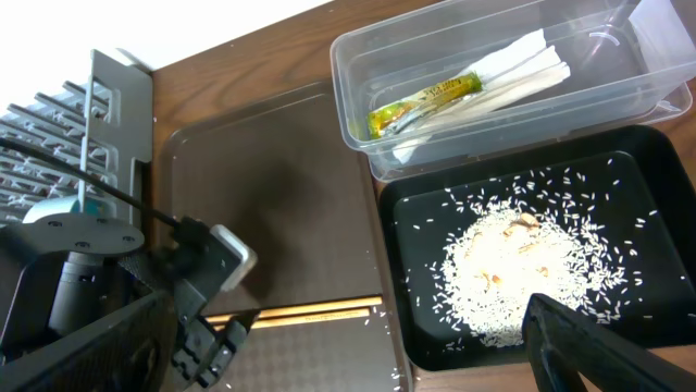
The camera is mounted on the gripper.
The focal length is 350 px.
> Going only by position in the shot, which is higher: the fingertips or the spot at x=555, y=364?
the fingertips
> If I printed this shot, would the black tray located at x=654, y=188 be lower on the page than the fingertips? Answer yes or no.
no
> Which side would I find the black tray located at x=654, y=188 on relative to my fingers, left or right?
right
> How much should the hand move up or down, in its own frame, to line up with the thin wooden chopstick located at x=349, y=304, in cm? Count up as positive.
-20
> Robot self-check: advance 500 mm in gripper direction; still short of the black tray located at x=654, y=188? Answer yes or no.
no
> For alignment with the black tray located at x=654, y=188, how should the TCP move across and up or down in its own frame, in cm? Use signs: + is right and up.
30, -6
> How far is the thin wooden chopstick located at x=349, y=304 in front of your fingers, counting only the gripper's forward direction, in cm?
23
